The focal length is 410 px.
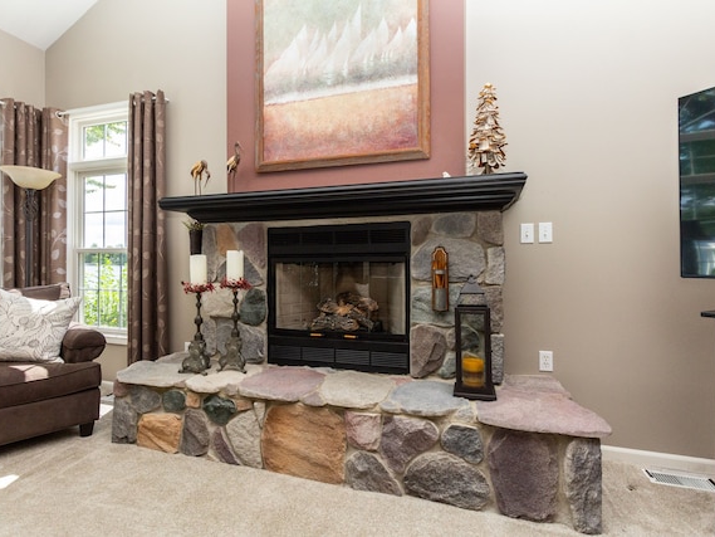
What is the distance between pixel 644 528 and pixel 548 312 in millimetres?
1061

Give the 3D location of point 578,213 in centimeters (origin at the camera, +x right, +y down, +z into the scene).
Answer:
(123, -31, 229)

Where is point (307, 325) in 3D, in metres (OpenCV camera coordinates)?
(-0.33, 0.37, 2.66)

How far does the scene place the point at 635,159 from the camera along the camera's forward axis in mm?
2200

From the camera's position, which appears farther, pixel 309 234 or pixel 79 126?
pixel 79 126

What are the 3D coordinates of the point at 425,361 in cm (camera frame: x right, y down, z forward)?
(38, 53, 231)

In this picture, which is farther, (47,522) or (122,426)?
(122,426)

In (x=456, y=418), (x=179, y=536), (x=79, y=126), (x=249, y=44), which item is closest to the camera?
(x=179, y=536)

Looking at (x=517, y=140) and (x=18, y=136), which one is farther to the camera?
(x=18, y=136)

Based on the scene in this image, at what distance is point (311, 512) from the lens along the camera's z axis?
169 centimetres

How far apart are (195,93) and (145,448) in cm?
251

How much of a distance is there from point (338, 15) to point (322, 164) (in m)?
0.97

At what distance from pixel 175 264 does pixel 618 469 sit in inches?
125

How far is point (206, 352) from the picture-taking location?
8.31ft

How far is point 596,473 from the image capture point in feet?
5.26

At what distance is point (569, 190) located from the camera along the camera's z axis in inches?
90.6

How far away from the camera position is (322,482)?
1.94 meters

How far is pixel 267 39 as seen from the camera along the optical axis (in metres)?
2.82

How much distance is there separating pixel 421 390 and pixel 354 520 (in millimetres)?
673

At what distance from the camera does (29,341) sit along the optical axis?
7.64 feet

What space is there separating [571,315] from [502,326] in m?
0.46

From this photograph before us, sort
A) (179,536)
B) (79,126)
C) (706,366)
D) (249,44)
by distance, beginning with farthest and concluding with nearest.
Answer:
(79,126) → (249,44) → (706,366) → (179,536)

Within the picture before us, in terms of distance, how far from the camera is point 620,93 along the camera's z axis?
221 cm
